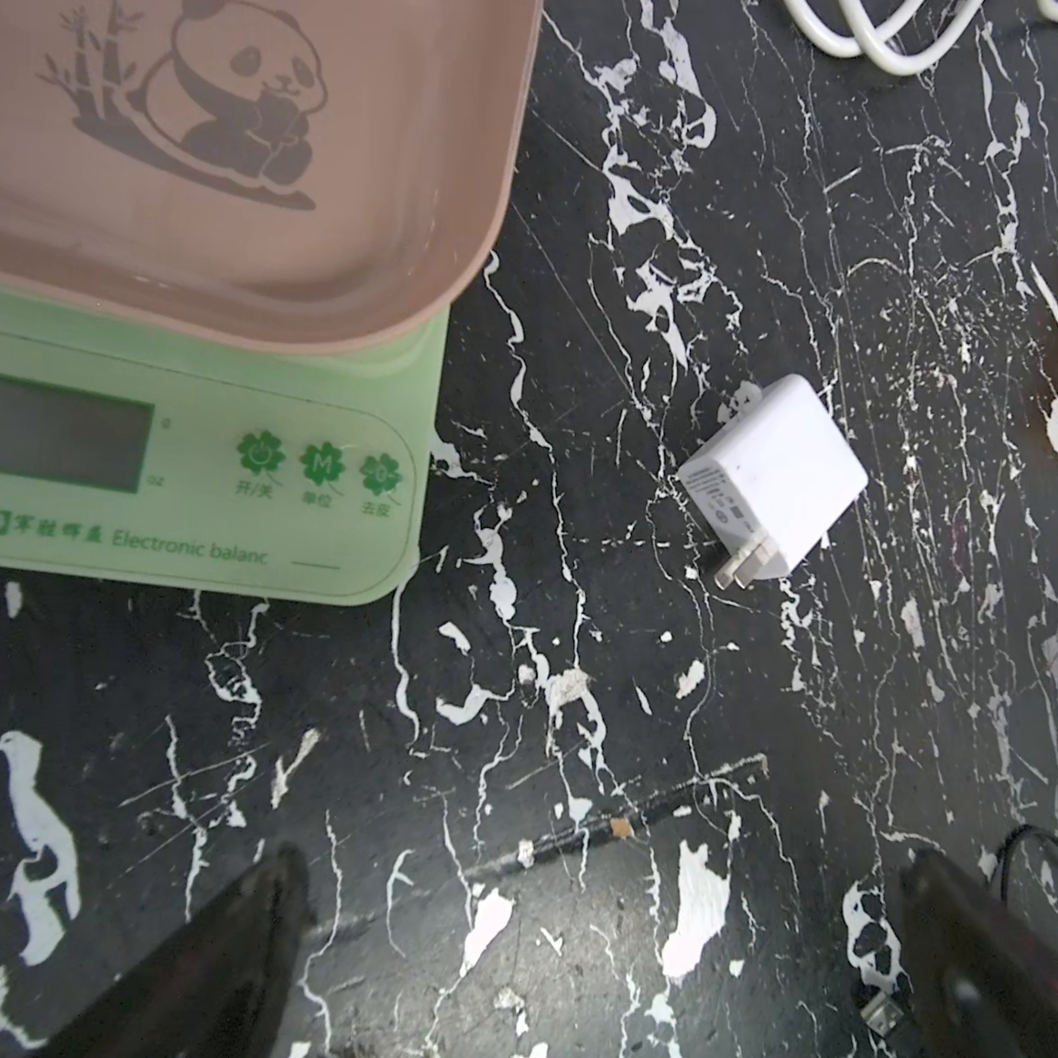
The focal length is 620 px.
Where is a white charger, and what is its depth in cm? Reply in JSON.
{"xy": [773, 478], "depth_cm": 21.4}
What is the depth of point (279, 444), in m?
0.16
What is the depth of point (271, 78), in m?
0.16
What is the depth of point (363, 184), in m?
0.16
